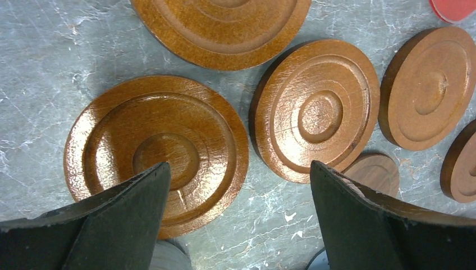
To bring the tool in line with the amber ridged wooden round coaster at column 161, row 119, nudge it left.
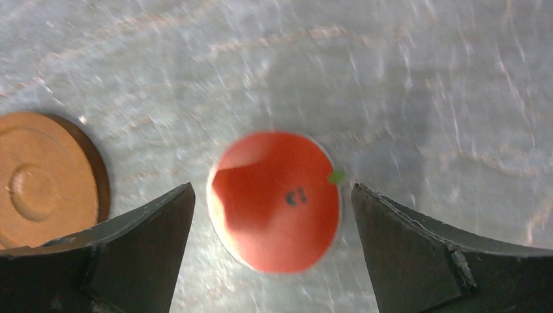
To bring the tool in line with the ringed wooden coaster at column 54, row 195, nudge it left.
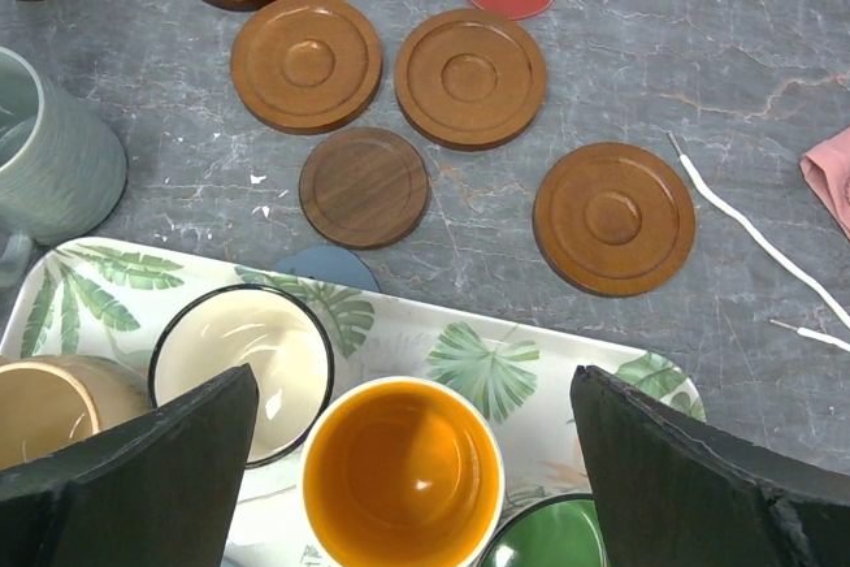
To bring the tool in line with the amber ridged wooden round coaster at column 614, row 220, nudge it right.
